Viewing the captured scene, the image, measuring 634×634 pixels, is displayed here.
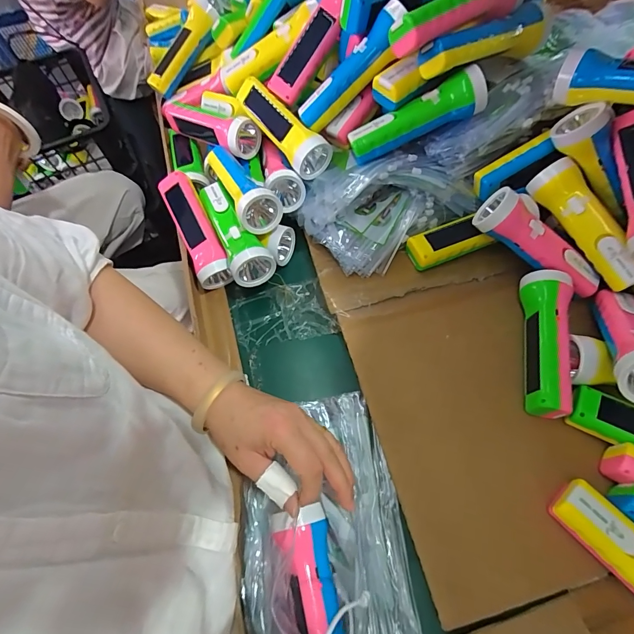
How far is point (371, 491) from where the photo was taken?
366 millimetres

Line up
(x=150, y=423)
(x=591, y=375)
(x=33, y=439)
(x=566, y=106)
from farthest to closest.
(x=566, y=106)
(x=591, y=375)
(x=150, y=423)
(x=33, y=439)

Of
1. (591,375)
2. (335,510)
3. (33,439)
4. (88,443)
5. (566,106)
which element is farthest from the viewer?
(566,106)

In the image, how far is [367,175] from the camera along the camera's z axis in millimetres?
466

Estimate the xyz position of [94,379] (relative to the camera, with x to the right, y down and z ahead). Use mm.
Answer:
(-144, 40, 233)

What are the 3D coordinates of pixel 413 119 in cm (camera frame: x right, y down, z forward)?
(11.7, -24.0, 43.6)

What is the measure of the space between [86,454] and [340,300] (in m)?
0.317

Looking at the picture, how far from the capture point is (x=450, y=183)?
0.474 meters

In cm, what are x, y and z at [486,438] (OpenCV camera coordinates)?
(18.5, 13.2, 39.3)

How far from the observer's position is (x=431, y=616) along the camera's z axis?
0.324m

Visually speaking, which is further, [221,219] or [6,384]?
[221,219]

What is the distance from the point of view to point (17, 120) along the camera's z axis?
1.804 feet

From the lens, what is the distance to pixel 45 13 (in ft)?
3.201

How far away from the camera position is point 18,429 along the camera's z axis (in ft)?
0.601

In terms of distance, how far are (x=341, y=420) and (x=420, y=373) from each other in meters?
0.111

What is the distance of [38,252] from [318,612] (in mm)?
360

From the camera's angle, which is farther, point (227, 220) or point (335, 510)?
point (227, 220)

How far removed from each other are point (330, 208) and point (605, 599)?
477 millimetres

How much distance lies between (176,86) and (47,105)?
522 mm

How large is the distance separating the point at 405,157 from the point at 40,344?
0.428 m

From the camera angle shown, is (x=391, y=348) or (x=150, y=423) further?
(x=391, y=348)

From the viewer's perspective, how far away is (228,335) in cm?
48.2

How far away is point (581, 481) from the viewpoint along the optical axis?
0.333m
